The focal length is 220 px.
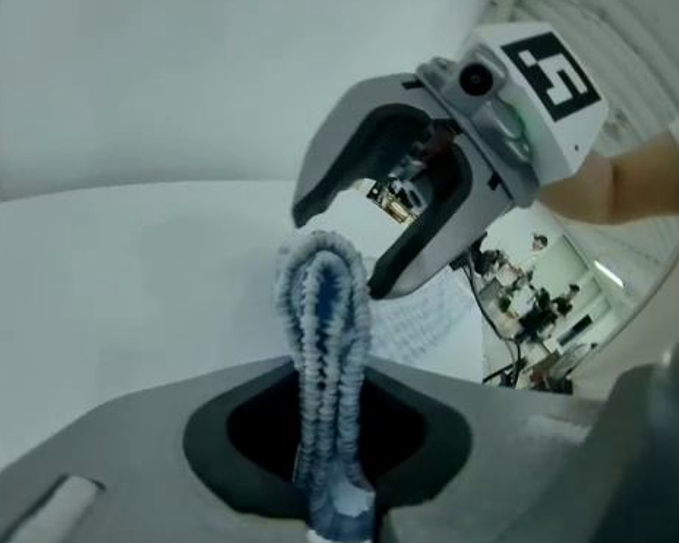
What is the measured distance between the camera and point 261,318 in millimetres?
227

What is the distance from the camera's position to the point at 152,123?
225mm

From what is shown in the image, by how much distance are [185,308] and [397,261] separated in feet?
0.643

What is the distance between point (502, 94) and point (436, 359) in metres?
0.358

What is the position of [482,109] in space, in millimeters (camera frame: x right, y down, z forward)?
(79, -85, 90)

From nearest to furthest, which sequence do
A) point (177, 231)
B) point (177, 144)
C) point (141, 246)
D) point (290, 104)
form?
point (141, 246), point (177, 231), point (177, 144), point (290, 104)

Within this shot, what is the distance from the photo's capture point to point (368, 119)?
9.2 centimetres

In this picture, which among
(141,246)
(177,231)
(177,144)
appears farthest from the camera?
(177,144)

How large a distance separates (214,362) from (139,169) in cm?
33.8

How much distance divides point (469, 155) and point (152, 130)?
411 millimetres

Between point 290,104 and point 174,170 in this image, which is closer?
point 174,170

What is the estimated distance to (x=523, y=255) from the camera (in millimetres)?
3689

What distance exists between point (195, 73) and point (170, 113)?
0.242 ft

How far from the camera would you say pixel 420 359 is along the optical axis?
0.323 meters

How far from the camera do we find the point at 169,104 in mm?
224

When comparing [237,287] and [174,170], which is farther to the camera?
[174,170]

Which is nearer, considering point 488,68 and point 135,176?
point 488,68

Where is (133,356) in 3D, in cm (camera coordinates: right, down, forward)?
(-15.9, 7.2, 13.0)

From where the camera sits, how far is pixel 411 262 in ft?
0.311

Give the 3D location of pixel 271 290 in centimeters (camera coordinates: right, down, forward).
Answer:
(-8.1, 2.4, 25.9)

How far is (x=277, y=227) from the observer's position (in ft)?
1.152

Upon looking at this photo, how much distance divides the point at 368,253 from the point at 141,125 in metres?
0.462

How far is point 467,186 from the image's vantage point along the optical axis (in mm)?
100
